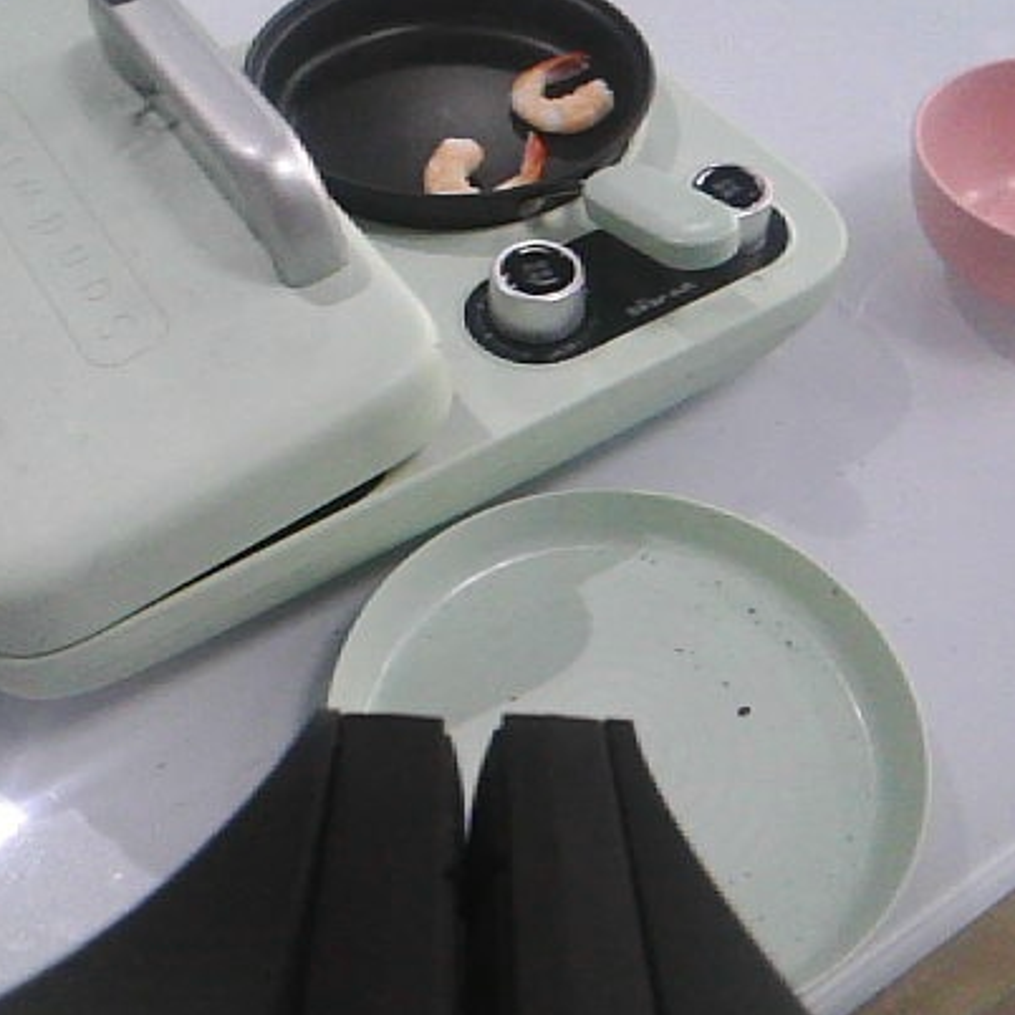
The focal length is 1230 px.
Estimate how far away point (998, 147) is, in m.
0.54
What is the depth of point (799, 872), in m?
0.37
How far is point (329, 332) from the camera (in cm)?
36.9
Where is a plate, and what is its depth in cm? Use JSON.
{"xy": [650, 607], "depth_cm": 43.0}
